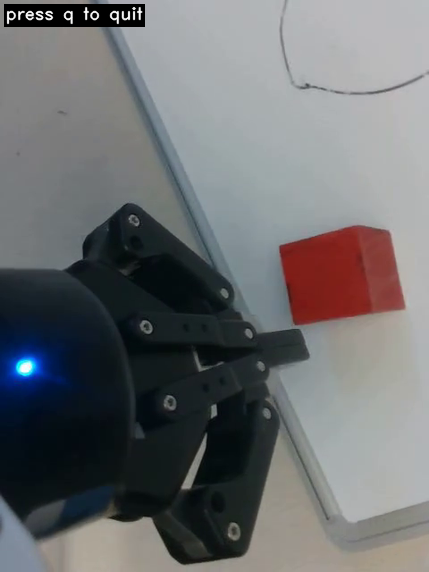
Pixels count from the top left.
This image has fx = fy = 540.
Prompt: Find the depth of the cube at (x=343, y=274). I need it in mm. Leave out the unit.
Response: 301

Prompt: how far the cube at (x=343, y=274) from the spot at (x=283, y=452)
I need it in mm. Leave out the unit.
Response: 148

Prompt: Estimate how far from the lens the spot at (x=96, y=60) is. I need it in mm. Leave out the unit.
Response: 503

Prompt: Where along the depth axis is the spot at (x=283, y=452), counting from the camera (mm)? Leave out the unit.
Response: 381

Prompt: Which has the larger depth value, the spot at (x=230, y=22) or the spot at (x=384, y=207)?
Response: spot at (x=230, y=22)

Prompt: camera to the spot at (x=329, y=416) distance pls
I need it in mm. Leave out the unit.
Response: 357

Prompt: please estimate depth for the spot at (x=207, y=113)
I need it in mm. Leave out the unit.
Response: 417

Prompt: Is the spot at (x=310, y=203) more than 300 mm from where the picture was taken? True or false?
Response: True.

